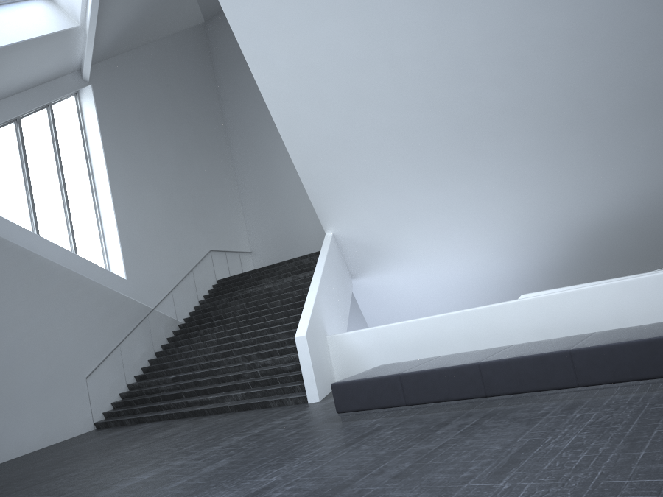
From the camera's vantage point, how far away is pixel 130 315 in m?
18.3

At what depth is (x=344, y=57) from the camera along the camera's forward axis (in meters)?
12.6

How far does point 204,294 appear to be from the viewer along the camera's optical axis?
2243cm

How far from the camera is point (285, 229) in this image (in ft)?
84.3

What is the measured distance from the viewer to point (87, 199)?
18.7 m

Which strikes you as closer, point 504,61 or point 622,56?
point 622,56

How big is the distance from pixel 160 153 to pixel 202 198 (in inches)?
104

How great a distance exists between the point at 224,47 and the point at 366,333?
17.7 metres

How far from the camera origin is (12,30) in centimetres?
1401

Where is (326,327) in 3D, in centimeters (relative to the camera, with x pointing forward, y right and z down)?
(1441, -11, 173)

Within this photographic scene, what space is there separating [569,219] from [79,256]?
39.5ft

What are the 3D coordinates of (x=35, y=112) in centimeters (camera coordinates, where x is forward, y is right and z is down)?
(1741, -792, -365)

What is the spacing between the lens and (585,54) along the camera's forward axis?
10.7 m

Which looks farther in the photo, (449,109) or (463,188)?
(463,188)

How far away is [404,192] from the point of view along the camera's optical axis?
15.5 metres

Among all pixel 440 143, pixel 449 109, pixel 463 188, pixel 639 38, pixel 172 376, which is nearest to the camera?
pixel 639 38

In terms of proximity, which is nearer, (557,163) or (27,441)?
(557,163)

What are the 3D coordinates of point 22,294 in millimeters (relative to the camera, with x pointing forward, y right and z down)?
(14811, -7018, 1036)

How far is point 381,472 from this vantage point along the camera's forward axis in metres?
6.19

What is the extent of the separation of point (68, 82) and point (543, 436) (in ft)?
53.9

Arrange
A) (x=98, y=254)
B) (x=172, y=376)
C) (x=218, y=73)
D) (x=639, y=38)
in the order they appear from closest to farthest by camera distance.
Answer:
1. (x=639, y=38)
2. (x=172, y=376)
3. (x=98, y=254)
4. (x=218, y=73)

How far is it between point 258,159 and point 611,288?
1777 cm

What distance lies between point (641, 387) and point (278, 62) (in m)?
9.31
